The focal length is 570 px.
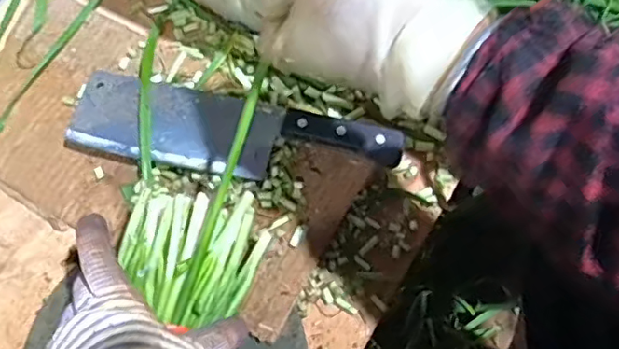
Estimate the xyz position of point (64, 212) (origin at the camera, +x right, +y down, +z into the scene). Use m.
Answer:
(-0.200, 0.031, 0.462)

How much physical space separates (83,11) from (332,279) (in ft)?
1.10

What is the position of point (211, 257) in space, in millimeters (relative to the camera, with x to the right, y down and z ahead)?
(-66, 55, 379)

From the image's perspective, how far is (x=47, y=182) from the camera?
471mm

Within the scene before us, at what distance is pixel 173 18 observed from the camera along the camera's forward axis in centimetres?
52.4

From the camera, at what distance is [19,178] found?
47.3 cm

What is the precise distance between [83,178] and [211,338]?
19.6 centimetres

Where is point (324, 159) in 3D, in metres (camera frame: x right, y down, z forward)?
(0.013, -0.013, 0.461)

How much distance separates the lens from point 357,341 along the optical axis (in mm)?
423

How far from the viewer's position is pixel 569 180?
25.9cm

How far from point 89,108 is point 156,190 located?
0.307 feet

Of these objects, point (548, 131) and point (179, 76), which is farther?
point (179, 76)

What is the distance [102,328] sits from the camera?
327mm

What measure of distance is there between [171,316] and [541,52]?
268 millimetres

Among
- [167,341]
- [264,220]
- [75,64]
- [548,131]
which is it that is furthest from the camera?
[75,64]

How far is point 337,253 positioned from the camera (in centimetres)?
44.2

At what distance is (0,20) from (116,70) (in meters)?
0.13

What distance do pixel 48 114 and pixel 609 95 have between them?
0.43 m

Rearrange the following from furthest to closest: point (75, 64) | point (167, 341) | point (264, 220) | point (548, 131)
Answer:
point (75, 64) → point (264, 220) → point (167, 341) → point (548, 131)

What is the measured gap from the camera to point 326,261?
441mm

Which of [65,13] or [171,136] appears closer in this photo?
[171,136]

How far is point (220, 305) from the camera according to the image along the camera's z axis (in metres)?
0.39
